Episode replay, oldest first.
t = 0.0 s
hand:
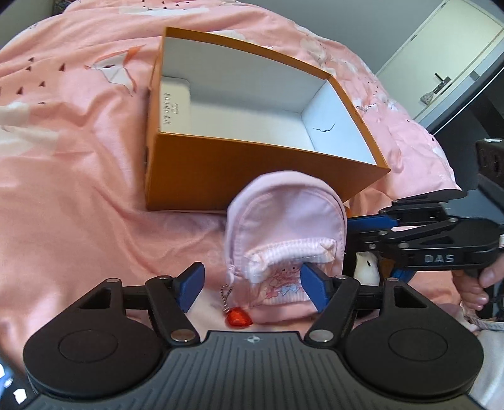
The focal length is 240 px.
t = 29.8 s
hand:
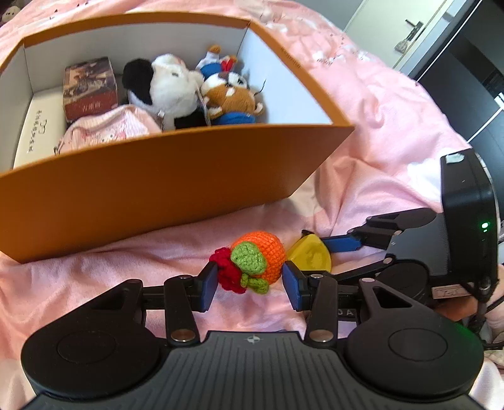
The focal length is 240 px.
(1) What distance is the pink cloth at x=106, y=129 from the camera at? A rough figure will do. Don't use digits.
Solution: Six inches.
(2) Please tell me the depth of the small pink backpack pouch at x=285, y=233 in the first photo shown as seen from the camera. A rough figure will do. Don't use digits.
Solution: Six inches.
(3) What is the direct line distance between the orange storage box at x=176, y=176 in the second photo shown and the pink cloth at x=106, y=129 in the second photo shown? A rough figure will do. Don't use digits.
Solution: Three inches.
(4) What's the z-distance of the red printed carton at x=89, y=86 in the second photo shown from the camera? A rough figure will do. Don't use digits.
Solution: Six inches.
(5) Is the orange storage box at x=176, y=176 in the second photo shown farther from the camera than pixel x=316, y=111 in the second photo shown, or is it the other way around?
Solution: Pixel x=316, y=111 in the second photo shown.
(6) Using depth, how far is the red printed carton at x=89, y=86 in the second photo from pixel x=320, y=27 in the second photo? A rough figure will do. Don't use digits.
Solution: Forty-five inches.
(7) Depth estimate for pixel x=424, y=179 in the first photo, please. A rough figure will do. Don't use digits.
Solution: Fifteen inches.
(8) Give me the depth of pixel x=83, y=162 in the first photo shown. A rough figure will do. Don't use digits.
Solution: Eight inches.
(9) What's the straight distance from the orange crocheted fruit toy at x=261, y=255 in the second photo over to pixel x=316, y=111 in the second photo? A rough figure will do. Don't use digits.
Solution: Six inches.
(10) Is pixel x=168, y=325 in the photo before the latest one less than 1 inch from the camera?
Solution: No.
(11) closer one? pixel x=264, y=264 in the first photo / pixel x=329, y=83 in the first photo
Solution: Pixel x=264, y=264 in the first photo.
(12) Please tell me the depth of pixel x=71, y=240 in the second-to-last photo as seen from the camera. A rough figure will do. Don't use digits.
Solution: Five inches.
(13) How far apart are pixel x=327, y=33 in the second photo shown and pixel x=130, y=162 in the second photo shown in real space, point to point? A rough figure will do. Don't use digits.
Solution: Forty-four inches.
